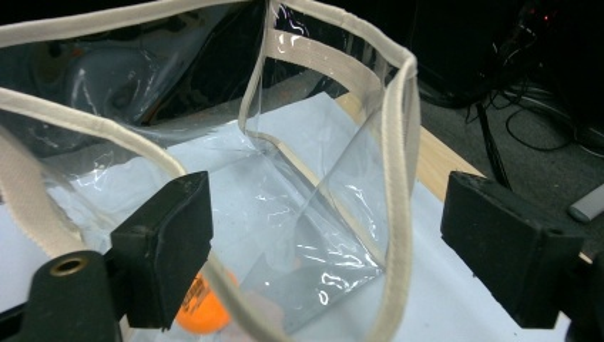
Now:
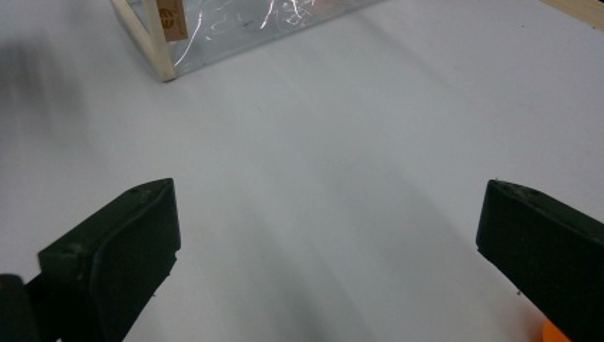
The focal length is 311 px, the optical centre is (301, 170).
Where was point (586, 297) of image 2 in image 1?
on the gripper
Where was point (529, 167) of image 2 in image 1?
out of view
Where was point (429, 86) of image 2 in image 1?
out of view
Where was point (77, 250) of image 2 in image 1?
on the gripper
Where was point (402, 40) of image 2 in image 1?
out of view
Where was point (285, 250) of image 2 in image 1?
out of view
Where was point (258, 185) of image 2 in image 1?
out of view
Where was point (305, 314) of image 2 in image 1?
out of view
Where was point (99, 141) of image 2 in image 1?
out of view
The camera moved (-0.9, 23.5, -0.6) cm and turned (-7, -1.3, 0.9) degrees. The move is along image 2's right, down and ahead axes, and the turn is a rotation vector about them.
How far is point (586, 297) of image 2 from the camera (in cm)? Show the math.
Same point in image 1: it moves with the camera, so can't triangulate
Depth by eye ~ 6.2 cm
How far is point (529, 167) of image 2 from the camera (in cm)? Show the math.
Same point in image 1: out of view, so can't triangulate
Depth by eye ~ 19.3 cm
